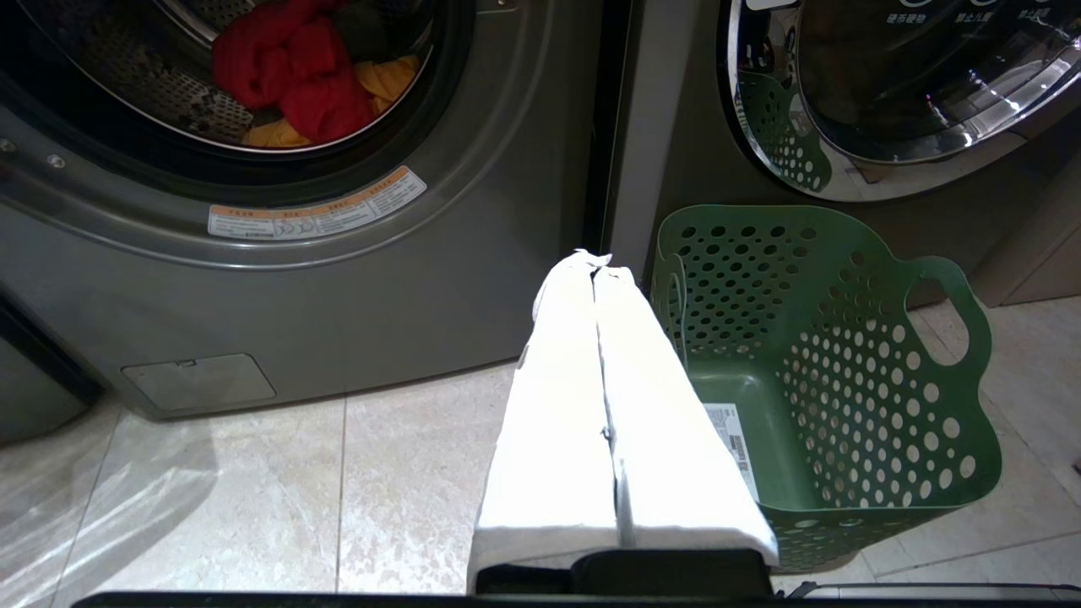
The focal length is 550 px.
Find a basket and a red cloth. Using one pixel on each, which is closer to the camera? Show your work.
Basket: pixel (782, 284), depth ≈ 77.4 cm
Red cloth: pixel (283, 66), depth ≈ 68.3 cm
Depths: 68.3 < 77.4
Answer: red cloth
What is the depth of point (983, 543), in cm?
71.9
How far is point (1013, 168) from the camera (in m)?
0.736
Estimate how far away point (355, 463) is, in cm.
78.5
